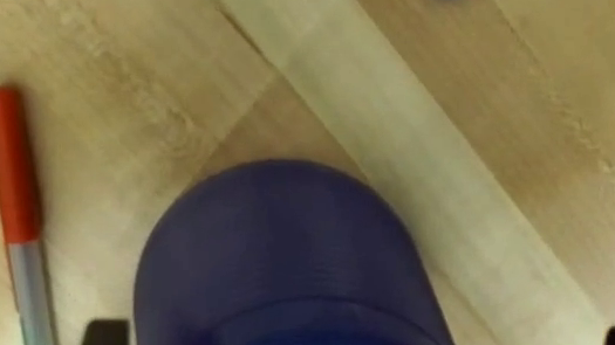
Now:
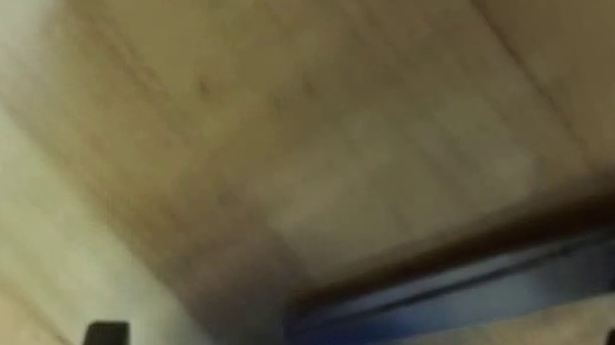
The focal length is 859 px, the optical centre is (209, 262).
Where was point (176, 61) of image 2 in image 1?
out of view
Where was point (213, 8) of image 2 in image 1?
out of view
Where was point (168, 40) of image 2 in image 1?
out of view
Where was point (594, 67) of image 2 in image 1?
out of view
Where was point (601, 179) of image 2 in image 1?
out of view
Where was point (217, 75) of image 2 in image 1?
out of view
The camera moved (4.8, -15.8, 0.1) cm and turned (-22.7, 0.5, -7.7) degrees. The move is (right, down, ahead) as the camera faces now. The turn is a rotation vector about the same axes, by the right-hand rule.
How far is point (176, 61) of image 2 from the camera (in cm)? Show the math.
Same point in image 1: out of view, so can't triangulate
Depth by eye ≈ 13.4 cm
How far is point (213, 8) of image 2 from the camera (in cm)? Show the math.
Same point in image 1: out of view, so can't triangulate
Depth by eye ≈ 12.8 cm
